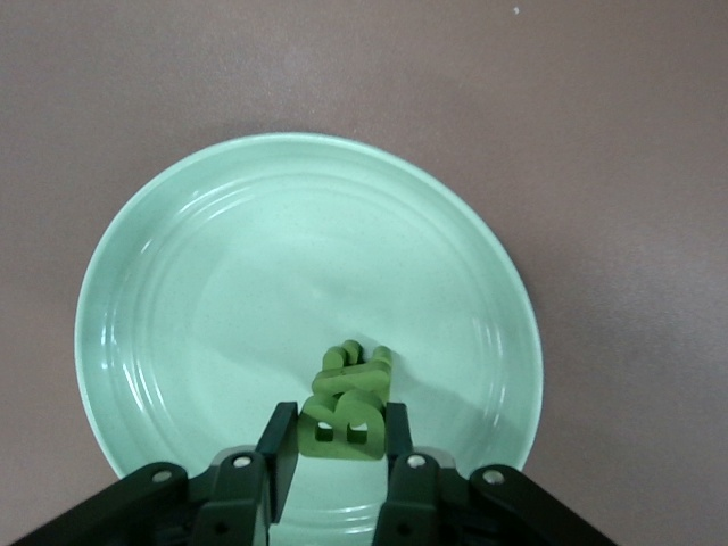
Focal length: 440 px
Q: Can you estimate how far the pale-green plate located at x=148, y=228 is from the surface at x=563, y=117 (centimeters)? Number only.
A: 18.1
Q: the depth at the pale-green plate located at x=148, y=228 (centimeters)? Number only.
A: 19.0
Q: Tell me the distance between the camera and the surface at x=102, y=195. [centimeters] Number only.
A: 20.7
Q: Report the depth value at the surface at x=461, y=385. [centimeters] Number only.
A: 20.0
Q: Measure how far the surface at x=691, y=175 and the surface at x=284, y=489 are from each other. [centimeters] Number only.
A: 19.5
Q: quick q: the surface at x=247, y=117 farther from cam than the surface at x=284, y=489? Return a boolean.
A: True
